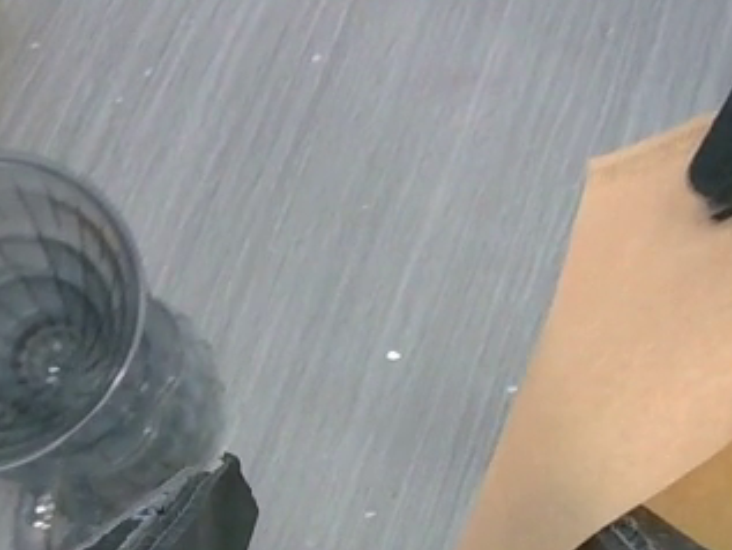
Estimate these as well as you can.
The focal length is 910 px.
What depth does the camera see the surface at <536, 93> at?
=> Roughly 50.9 cm.
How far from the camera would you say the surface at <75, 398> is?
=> Roughly 33.7 cm.
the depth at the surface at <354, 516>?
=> Roughly 43.3 cm.
